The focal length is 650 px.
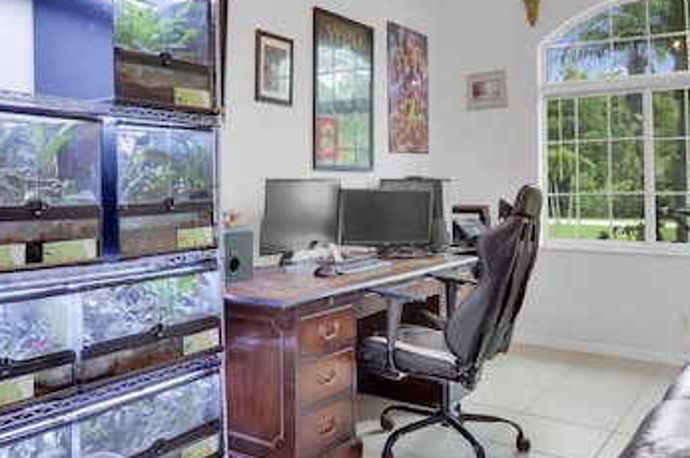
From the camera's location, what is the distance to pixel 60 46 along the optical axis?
2.33 m

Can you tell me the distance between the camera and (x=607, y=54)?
4.79 metres

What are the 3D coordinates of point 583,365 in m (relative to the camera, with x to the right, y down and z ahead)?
(1.60, 0.90, 4.55)

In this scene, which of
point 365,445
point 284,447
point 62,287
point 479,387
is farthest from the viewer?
point 479,387

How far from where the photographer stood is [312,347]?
270cm

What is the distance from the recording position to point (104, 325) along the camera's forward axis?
7.34ft

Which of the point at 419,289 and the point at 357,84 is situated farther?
the point at 357,84

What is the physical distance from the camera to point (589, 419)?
357 cm

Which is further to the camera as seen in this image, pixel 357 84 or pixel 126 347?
pixel 357 84

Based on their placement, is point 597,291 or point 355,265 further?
point 597,291

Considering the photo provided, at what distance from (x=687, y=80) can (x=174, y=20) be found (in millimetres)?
3710

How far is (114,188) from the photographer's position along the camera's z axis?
2.28 metres

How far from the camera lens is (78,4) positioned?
2257mm

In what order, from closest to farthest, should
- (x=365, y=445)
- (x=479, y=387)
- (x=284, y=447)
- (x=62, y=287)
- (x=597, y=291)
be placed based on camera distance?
(x=62, y=287) → (x=284, y=447) → (x=365, y=445) → (x=479, y=387) → (x=597, y=291)

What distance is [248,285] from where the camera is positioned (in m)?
2.89

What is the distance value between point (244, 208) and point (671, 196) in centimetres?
313

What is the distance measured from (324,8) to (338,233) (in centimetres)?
141

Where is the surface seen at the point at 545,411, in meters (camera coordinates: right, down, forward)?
(1.08, 0.97, 3.68)

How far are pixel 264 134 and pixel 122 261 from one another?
1.43 meters

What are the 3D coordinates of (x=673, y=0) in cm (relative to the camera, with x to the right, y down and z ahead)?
(233, -163, 452)

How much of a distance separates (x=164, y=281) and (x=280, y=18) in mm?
1807

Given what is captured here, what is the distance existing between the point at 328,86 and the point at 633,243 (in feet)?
8.34

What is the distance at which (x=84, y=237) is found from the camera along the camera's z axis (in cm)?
212
